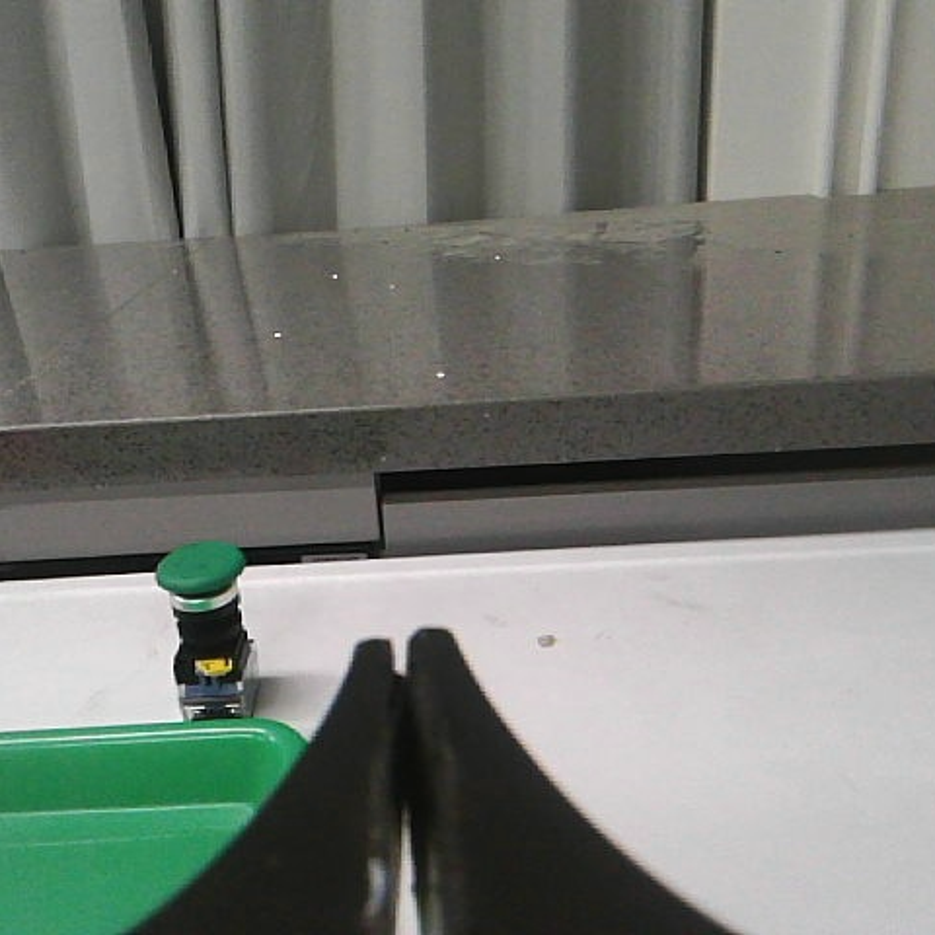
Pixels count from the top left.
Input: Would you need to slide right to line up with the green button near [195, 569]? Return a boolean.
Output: False
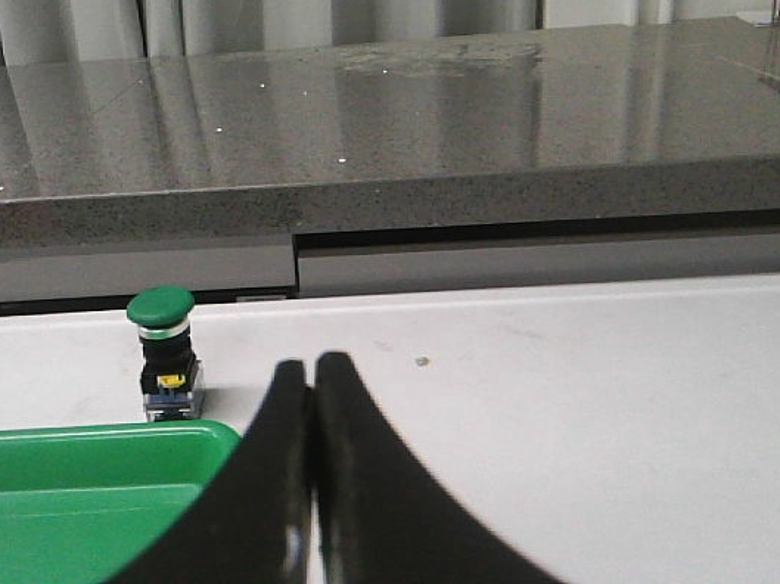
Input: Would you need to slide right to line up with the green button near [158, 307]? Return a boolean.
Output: False
